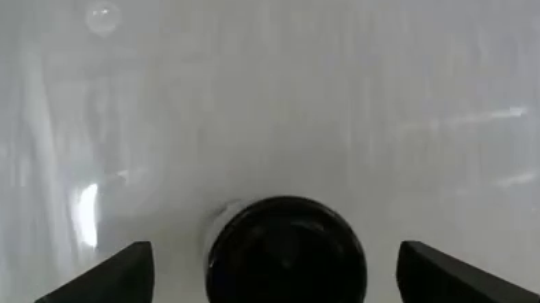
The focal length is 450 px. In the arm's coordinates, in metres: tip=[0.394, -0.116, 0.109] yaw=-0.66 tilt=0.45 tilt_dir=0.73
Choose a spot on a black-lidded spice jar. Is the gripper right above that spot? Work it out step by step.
Black-lidded spice jar: pixel (285, 274)
Where the gripper would land: (278, 263)
Gap right in the image ≈ 0.002 m
Gap up in the image ≈ -0.003 m
Image right, in the arm's axes = (cos(yaw), sin(yaw)) = (cos(-0.66), sin(-0.66)) = (0.790, -0.613)
Image up, in the arm's axes = (-sin(yaw), cos(yaw)) = (0.613, 0.790)
Move = gap right × image right + gap up × image up = 0.002 × (0.790, -0.613) + (-0.003) × (0.613, 0.790) = (0.000, -0.004) m
Target = tip + move = (0.394, -0.116) + (0.000, -0.004) = (0.394, -0.120) m
Length of the move = √(0.000² + (-0.004)²) = 0.004 m
Lined up (within 0.02 m)? 0.004 < 0.02, so yes
